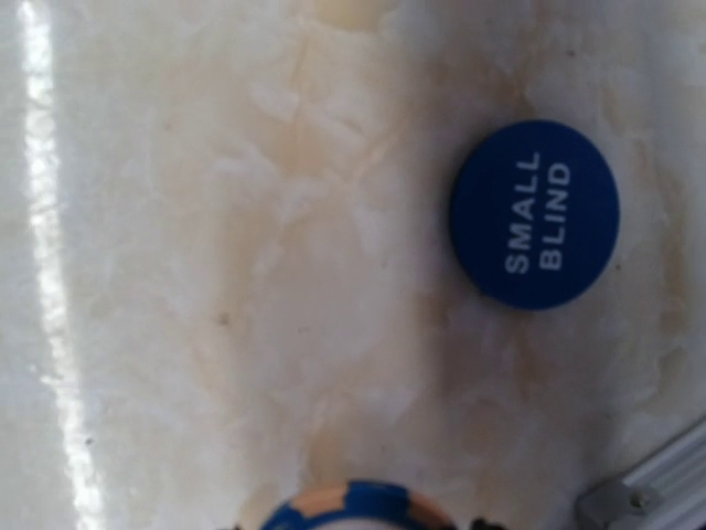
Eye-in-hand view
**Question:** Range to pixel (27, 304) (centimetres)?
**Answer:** 12.1 centimeters

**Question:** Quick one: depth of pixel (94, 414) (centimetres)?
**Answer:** 12.7 centimeters

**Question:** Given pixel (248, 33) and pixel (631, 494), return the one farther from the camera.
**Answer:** pixel (631, 494)

